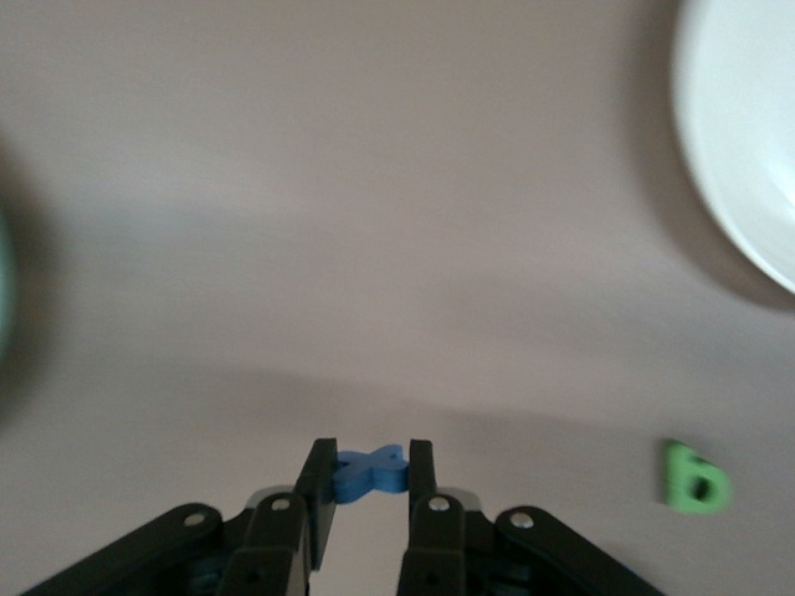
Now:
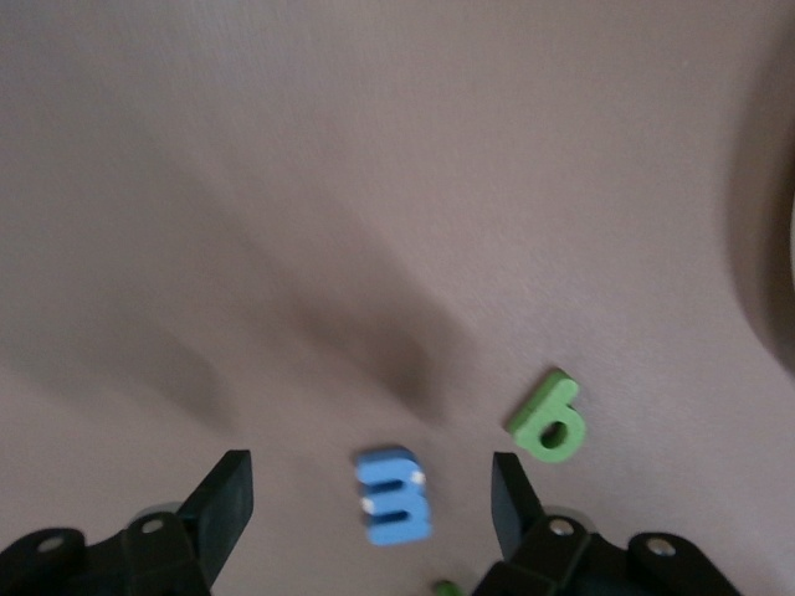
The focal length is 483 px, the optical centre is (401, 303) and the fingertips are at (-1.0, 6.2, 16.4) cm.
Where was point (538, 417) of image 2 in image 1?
[683, 478]
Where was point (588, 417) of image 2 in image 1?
[723, 474]
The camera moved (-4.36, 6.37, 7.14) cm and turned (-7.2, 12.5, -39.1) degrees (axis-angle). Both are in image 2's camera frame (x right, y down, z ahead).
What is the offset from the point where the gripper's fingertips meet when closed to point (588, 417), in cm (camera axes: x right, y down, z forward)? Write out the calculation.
In image 1: (723, 474)
Lens distortion: small
Without the rotation = (723, 474) rotated by (7.2, -12.5, 39.1) degrees = (451, 511)
Shift in x = 451 − 588 = -137 px
Pixels from centre = 451 − 401 = 50 px
Depth = (focal length × move right − pixels from centre × move ahead) ÷ shift = (483 × (-4.36) − 50 × 7.14) ÷ (-137) = (-2105.88 − 357) ÷ (-137) = -2462.88 ÷ (-137) = 18.0 cm
Right of the camera = (x − centre x) × depth ÷ focal length = (588 − 401) × 18.0 ÷ 483 = 7.0 cm
Down from the camera = (y − centre y) × depth ÷ focal length = (417 − 303) × 18.0 ÷ 483 = 4.2 cm
From the fingertips = (right, down, depth) − fingertips = (7.0, 4.2, 18.0) − (-1.0, 6.2, 16.4) = (8.0, -2.0, 1.6) cm
Between the fingers? no
